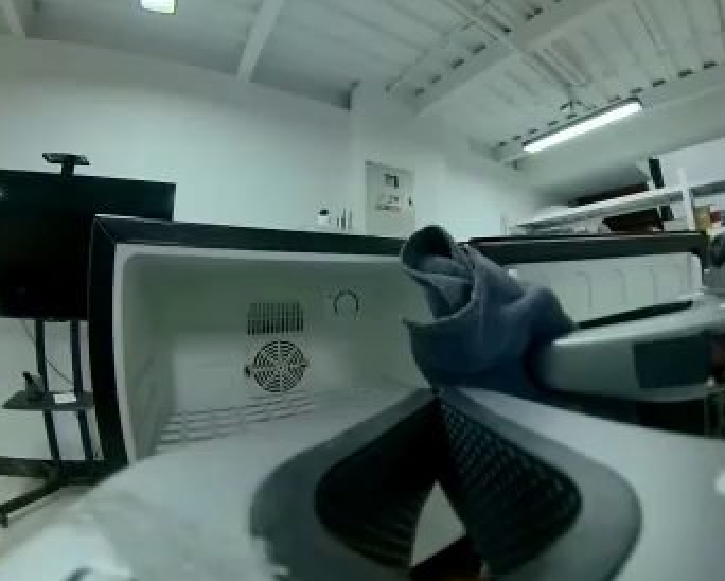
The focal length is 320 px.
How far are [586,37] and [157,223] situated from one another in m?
2.73

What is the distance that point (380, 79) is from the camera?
2340mm

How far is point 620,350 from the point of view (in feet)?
0.34

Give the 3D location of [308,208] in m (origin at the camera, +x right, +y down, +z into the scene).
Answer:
(-0.420, -0.605, 2.392)

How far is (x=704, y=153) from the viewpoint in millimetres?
1897

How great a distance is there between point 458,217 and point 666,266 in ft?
9.03

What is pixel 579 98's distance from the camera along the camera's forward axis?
2194 mm

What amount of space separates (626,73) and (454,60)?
156.9cm

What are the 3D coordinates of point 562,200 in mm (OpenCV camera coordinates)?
(2837, -1221, 3857)

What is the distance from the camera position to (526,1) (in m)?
1.31

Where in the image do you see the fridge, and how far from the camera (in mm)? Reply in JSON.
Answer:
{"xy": [266, 353], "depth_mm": 501}

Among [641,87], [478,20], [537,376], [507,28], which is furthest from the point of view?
[641,87]

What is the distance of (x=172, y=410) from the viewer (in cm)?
42.5

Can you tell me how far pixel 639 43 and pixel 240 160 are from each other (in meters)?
3.16

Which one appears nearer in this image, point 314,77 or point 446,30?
point 446,30

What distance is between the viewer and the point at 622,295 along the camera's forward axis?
36.5 centimetres

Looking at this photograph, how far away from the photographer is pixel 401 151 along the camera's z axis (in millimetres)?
2592

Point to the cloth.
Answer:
[469, 312]

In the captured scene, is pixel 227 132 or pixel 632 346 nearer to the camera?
pixel 632 346
